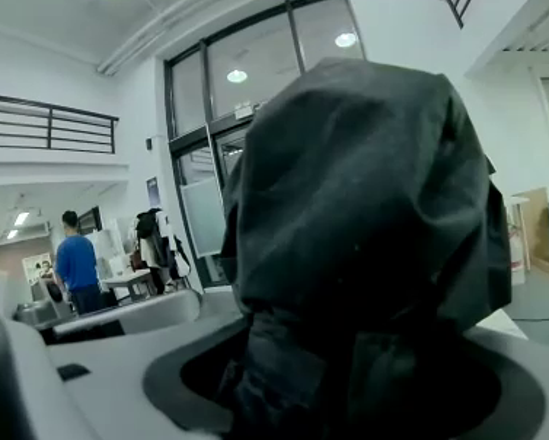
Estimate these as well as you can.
Prompt: Distance from camera to the spot at pixel [514, 127]: does it exceed 3 feet?
[a] No
[b] Yes
Response: b

Prompt: Distance from camera to the spot at pixel [289, 42]: does it exceed 4.9 feet?
[a] Yes
[b] No
Response: a

Prompt: Distance from camera to the spot at pixel [175, 149]: does it exceed 20 feet?
[a] Yes
[b] No
Response: b

Prompt: Distance from camera to the spot at pixel [299, 67]: does it exceed 14 feet?
[a] Yes
[b] No
Response: b

Prompt: Distance from camera to the spot at pixel [179, 131]: does it exceed 27 feet?
[a] No
[b] Yes
Response: a

Prompt: Distance from camera to the spot at pixel [201, 239]: does it exceed 9 feet?
[a] No
[b] Yes
Response: b

